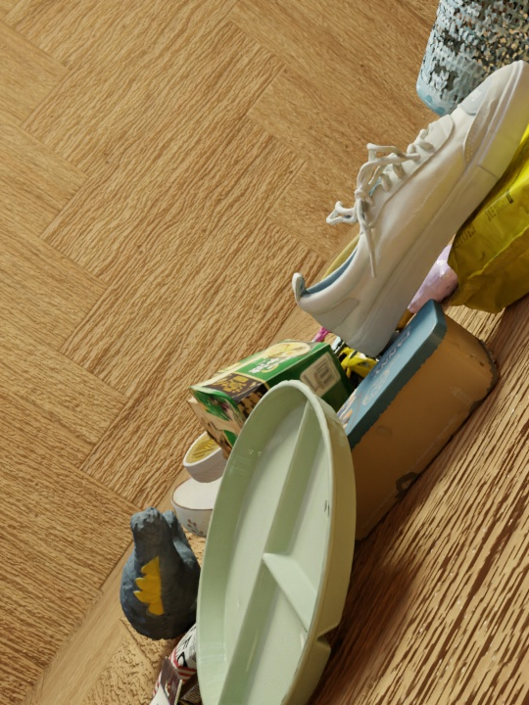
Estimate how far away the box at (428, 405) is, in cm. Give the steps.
Opposite edges: (496, 364), (356, 531)
Actual size across the view ≈ 15.4 cm
Size in pixels = √((496 - 356)² + (531 - 364)²) = 218 px
Focal length ≈ 900 px
Depth = focal length × actual size / size in pixels = 900 × 15.4 / 218 = 63.6 cm
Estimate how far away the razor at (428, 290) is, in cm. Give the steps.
Opposite edges: (332, 263), (447, 263)
Actual size across the view ≈ 12.4 cm
Size in pixels = 447 - 332 = 115 px
Depth = focal length × actual size / size in pixels = 900 × 12.4 / 115 = 97.0 cm
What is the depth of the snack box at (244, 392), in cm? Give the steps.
Opposite edges: (199, 419), (340, 363)
Actual size across the view ≈ 12.6 cm
Size in pixels = √((340 - 199)² + (419 - 363)²) = 152 px
Depth = focal length × actual size / size in pixels = 900 × 12.6 / 152 = 74.6 cm
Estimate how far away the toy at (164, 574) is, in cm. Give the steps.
Opposite edges: (168, 511), (155, 640)
Actual size across the view ≈ 14.3 cm
Size in pixels = √((168 - 155)² + (640 - 511)²) = 130 px
Depth = focal length × actual size / size in pixels = 900 × 14.3 / 130 = 99.0 cm
